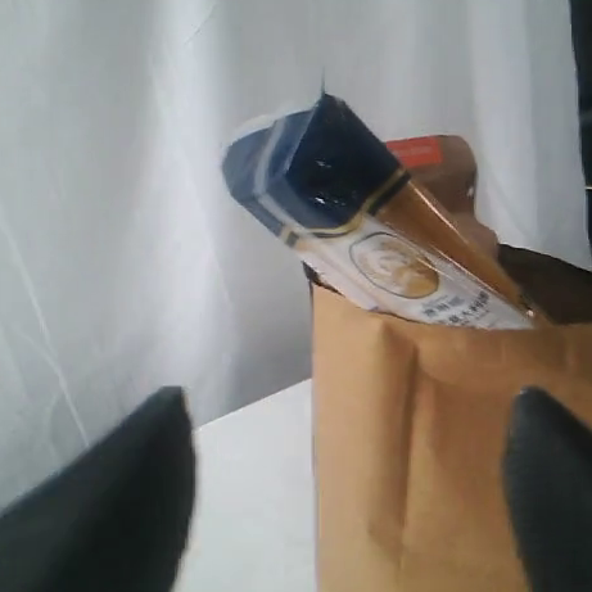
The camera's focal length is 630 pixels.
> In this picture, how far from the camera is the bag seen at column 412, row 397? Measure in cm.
It's 30.4 cm away.
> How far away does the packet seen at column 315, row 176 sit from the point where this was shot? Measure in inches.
Depth: 9.6 in.
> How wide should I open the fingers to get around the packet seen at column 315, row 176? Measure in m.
I'd put it at 0.060 m.
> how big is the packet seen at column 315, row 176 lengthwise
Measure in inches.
About 4.8 in, I think.
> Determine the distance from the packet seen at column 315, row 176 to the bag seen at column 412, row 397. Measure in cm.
I get 12.3 cm.
